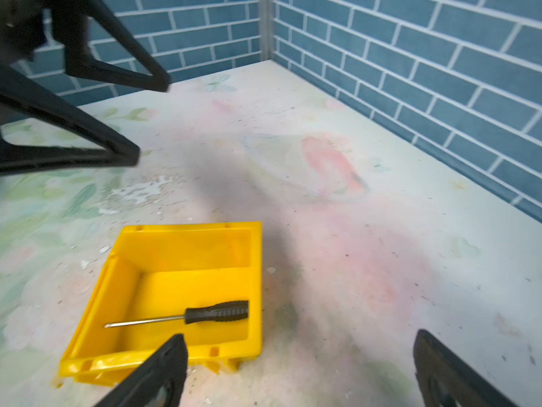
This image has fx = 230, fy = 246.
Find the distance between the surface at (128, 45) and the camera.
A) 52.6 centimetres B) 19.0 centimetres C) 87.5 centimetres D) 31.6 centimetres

B) 19.0 centimetres

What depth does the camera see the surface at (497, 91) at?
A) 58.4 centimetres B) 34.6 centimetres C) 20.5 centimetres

B) 34.6 centimetres

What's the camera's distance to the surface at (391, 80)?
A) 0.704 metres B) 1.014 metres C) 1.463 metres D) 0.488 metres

D) 0.488 metres

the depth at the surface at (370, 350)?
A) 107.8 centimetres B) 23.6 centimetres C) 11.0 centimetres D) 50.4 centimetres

B) 23.6 centimetres

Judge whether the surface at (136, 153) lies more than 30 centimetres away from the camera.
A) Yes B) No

B) No

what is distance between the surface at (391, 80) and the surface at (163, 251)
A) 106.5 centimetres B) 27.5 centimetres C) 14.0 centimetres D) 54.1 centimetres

D) 54.1 centimetres

